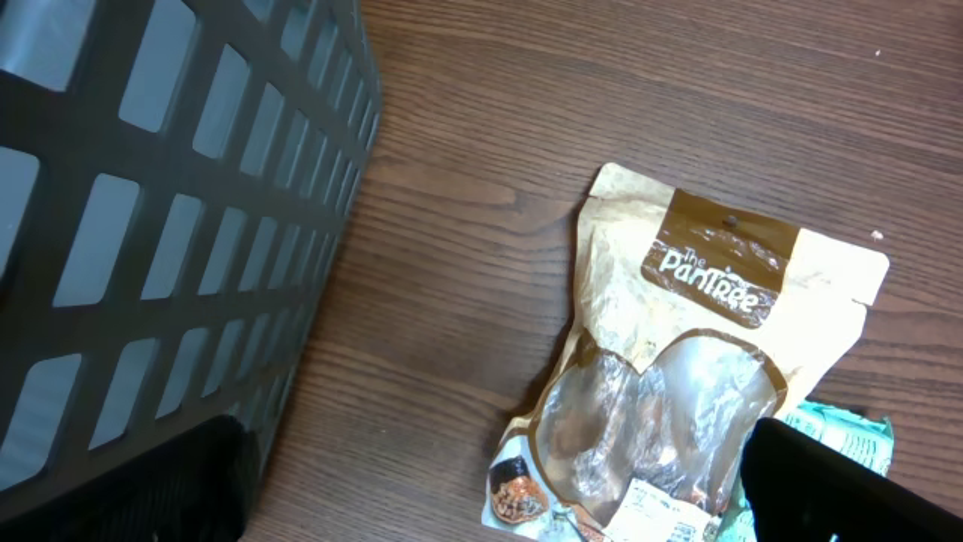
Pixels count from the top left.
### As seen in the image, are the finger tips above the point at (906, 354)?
No

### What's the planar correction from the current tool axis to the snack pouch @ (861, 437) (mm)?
Right by 206 mm, down by 124 mm

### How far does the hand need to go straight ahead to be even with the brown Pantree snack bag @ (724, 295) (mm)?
159 mm

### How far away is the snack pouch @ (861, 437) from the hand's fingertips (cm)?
27.1 cm

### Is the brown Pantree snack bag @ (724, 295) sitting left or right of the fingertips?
Right

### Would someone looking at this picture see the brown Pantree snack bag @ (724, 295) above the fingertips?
Yes

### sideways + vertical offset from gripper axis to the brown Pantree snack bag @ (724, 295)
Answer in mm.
Right by 130 mm, down by 54 mm

